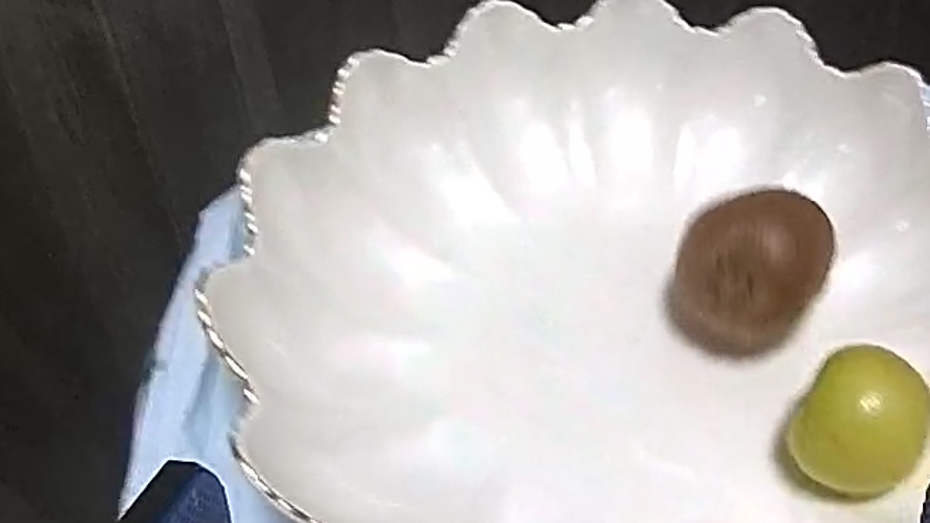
**Question:** The green fruit near <858, 428> doesn't move. Which way, right or left, does the white scalloped bowl near <479, 402> need to travel in the image to reach it?
**Answer:** right

**Question:** Is the 4 inches opening of the gripper wide enough for the brown kiwi near <755, 254>?
**Answer:** yes

**Question:** In this image, would the white scalloped bowl near <479, 402> be right or left of the brown kiwi near <755, 254>?
**Answer:** left

**Question:** To head to the green fruit near <858, 428>, should the brown kiwi near <755, 254> move down or up in the image?
**Answer:** down

**Question:** Which way does the brown kiwi near <755, 254> have to go in the picture to reach the white scalloped bowl near <479, 402>? Up or down?
**Answer:** down

